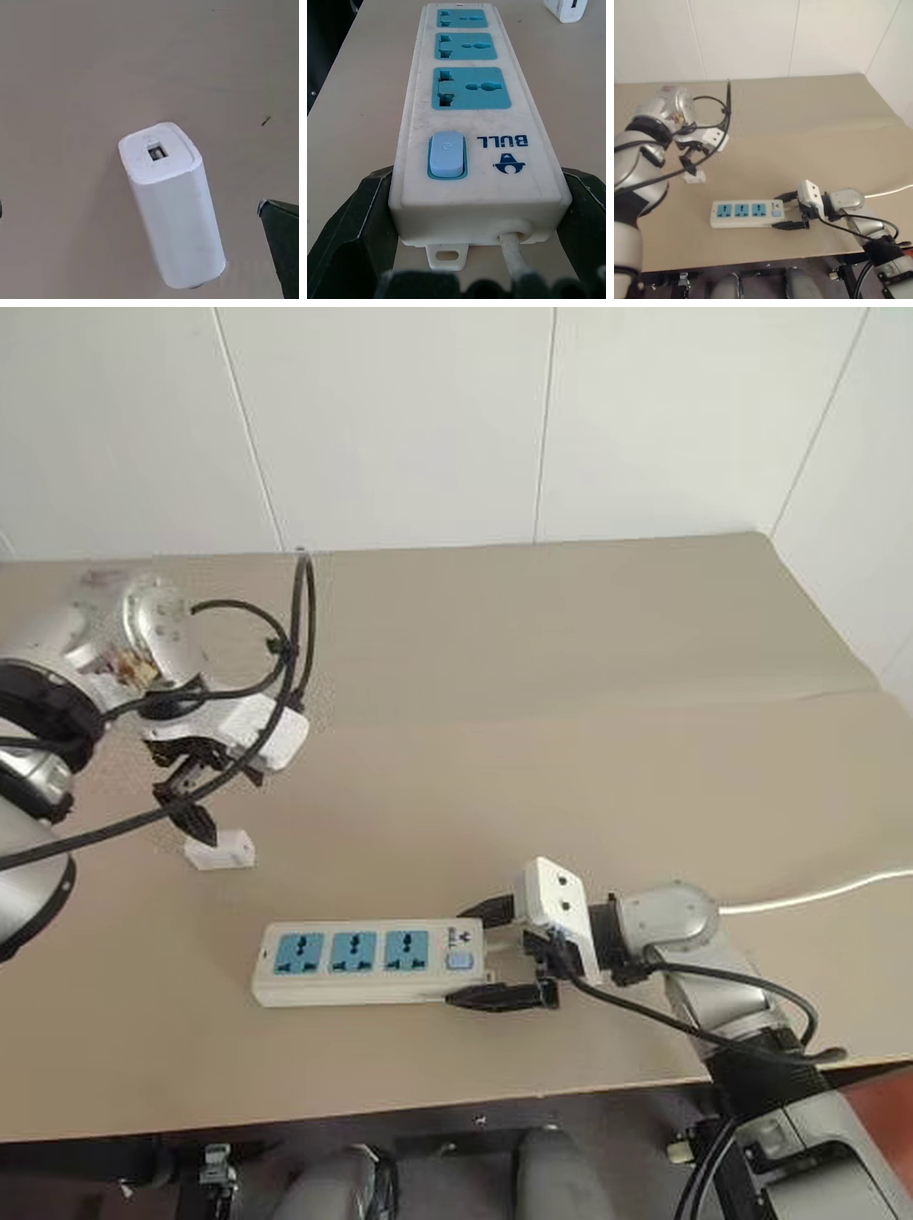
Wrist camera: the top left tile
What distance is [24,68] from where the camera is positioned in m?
0.14

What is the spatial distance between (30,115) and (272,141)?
9.7 cm

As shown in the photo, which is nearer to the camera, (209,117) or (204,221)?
(204,221)

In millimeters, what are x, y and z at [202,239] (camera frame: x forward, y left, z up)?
(128, -17, -29)

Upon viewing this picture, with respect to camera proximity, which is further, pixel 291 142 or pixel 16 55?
pixel 291 142

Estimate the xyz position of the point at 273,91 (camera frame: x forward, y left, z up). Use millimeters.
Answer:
(159, -46, 21)

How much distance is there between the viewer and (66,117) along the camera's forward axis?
14.5 centimetres

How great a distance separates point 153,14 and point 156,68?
0.02 m

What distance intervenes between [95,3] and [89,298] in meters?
0.13

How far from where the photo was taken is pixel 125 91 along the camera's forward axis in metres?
0.15

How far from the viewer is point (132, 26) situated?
13.8 cm

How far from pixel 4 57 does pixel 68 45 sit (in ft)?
0.07

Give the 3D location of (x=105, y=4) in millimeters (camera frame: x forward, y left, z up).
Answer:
(133, 15, 48)

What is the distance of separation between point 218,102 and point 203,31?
0.03m

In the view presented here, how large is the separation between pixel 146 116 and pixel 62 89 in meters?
0.03

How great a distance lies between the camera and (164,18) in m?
0.14

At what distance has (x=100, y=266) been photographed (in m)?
0.17

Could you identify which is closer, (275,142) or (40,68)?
(40,68)

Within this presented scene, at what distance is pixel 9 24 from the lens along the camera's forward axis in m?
0.13

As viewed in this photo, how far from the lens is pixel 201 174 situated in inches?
4.84

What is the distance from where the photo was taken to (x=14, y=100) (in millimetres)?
138
